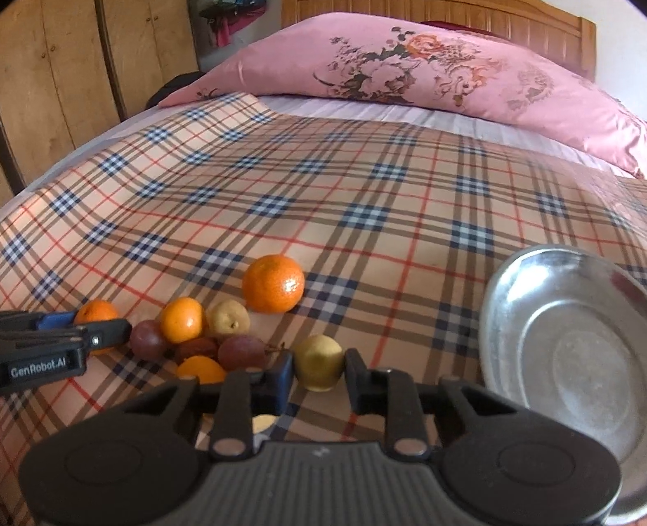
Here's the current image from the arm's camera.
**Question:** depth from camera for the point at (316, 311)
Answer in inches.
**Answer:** 8.1 inches

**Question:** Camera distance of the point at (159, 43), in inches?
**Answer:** 58.2 inches

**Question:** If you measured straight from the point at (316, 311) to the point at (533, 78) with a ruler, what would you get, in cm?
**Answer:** 78.4 centimeters

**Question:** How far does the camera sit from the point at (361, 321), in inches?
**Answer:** 7.7 inches

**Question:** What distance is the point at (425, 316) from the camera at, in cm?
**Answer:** 19.4 centimeters

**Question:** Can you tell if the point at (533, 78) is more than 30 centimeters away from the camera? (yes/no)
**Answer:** yes

